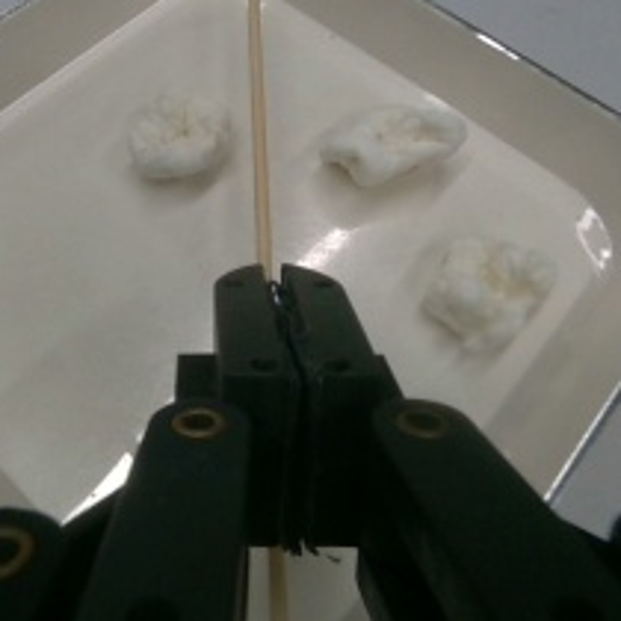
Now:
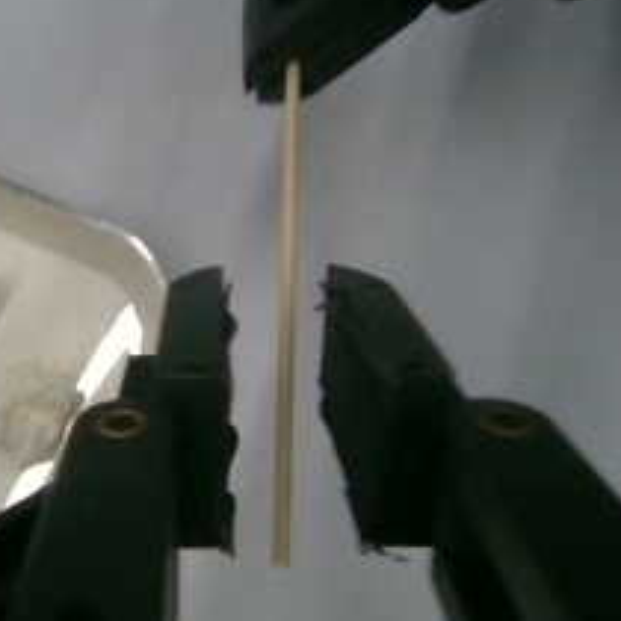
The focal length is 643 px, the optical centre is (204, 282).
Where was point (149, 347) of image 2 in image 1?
[619, 270]
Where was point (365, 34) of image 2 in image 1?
moved
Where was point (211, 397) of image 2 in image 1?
on the gripper
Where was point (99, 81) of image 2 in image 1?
[557, 4]
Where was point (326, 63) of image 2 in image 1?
moved
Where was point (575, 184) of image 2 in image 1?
out of view
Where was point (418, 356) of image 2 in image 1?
on the gripper
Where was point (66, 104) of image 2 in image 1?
[521, 15]
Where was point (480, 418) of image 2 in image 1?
on the gripper
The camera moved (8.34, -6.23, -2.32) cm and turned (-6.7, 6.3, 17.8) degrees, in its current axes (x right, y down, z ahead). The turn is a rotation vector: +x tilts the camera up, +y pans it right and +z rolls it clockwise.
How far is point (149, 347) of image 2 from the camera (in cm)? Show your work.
Same point in image 1: (619, 270)
Lens distortion: small
Without the rotation = (619, 270) rotated by (6.7, -6.3, -17.8) degrees = (500, 87)
Parallax in x = 500 - 149 = 351 px
Pixels from centre = 500 - 204 = 296 px
Depth = (focal length * move right - pixels from centre * move ahead) / parallax = (643 * 8.34 - 296 * (-2.32)) / 351 = (5362.62 - (-686.72)) / 351 = 6049.34 / 351 = 17.2 cm
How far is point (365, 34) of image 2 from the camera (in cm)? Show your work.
Same point in image 1: it moved, so can't triangulate
Depth ~ 13.4 cm
